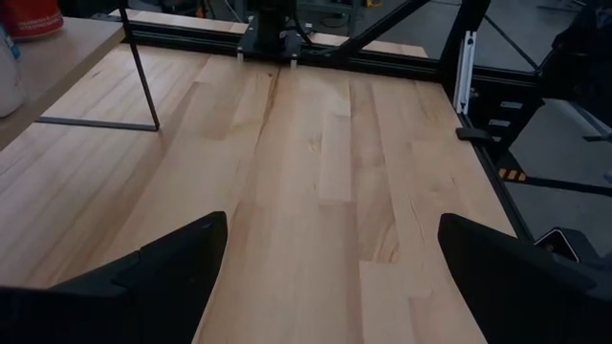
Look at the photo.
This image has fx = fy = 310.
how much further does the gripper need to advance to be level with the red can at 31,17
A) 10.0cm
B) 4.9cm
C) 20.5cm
C)
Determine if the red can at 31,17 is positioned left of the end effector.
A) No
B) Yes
B)
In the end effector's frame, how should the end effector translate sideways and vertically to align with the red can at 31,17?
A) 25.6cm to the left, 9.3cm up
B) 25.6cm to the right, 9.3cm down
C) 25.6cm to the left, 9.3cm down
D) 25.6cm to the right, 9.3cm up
A)
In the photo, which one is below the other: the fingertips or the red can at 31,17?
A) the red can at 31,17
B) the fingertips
B)
